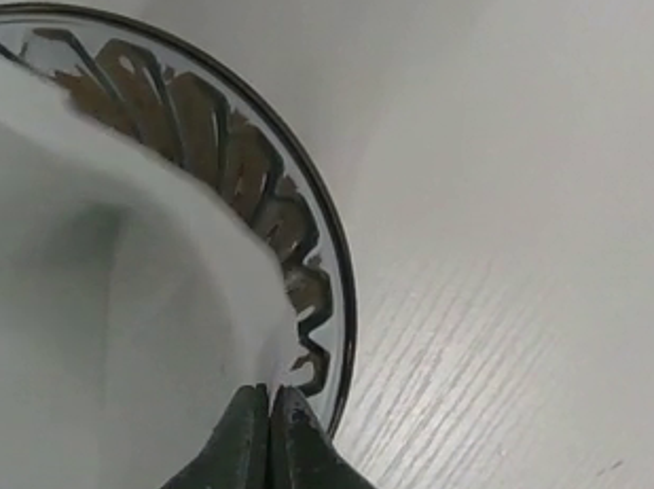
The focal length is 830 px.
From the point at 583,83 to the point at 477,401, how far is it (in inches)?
4.78

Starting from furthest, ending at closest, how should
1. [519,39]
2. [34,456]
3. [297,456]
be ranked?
[519,39] → [34,456] → [297,456]

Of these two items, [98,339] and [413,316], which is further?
[413,316]

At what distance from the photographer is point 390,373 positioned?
0.313 m

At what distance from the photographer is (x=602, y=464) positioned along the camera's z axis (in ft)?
1.053

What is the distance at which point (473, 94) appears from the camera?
0.302 metres

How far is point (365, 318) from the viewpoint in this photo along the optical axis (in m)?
0.310

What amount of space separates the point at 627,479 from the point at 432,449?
0.253 ft

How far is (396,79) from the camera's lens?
301 mm

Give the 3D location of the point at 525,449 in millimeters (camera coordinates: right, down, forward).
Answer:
(77, 79, 319)

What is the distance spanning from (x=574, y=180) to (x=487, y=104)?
0.042m

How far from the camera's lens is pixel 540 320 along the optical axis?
313 millimetres

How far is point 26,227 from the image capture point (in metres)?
0.162

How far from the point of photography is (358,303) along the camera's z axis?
1.014 ft

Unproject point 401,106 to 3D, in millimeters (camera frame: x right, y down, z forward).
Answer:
(26, -48, 302)

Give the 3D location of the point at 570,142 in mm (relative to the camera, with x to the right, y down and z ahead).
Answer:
(87, -36, 306)

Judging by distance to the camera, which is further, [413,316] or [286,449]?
[413,316]

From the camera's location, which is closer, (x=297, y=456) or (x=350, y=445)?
(x=297, y=456)

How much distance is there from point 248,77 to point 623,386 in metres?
0.181

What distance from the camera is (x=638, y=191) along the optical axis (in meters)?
0.309

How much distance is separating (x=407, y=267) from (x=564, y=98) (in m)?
0.081

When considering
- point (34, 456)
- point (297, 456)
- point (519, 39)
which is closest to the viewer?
point (297, 456)
